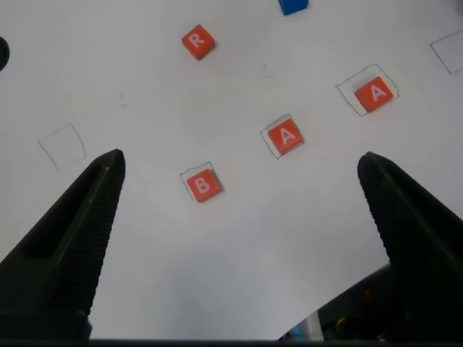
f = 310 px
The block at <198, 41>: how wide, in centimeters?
3.2 cm

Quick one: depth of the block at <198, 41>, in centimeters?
38.0 cm

